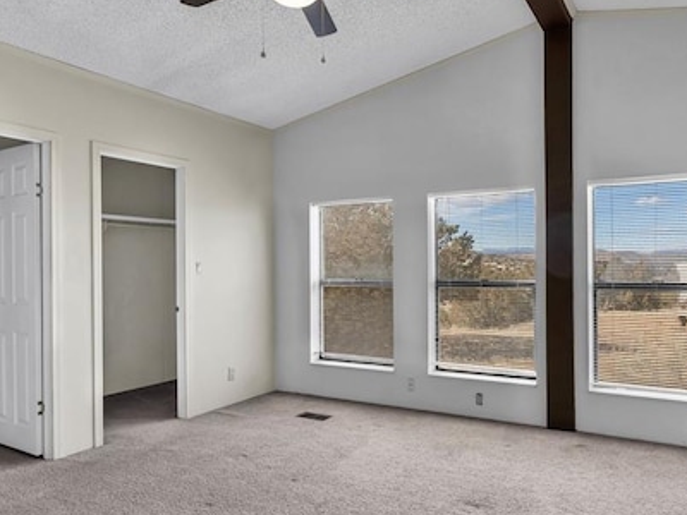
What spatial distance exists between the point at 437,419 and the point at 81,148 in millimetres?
3469

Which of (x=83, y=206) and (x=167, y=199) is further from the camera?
(x=167, y=199)

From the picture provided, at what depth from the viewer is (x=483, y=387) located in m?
4.54

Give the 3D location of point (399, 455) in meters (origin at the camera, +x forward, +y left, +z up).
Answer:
(3.81, -0.40, -1.38)

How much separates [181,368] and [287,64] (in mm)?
2723

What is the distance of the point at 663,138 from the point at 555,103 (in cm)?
84

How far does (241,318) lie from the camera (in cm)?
551

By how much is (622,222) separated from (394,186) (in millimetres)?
1999

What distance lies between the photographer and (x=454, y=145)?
4696mm

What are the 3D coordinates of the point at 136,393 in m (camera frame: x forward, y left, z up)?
(5.91, 2.06, -1.39)

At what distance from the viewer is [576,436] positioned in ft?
13.1

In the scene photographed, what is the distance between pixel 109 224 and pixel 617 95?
4771 mm

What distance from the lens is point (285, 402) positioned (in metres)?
5.37

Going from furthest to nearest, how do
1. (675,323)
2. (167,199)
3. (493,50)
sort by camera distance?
(167,199) → (493,50) → (675,323)

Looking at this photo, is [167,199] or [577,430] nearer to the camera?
[577,430]

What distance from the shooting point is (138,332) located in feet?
20.2

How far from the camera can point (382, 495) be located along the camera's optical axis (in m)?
3.18

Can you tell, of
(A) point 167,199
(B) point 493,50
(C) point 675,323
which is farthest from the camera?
(A) point 167,199

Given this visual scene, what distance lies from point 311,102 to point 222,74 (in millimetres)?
995

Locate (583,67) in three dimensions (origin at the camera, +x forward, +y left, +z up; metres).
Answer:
(4.05, -1.85, 1.46)

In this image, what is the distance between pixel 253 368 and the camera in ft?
18.5

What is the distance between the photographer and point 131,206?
6023mm
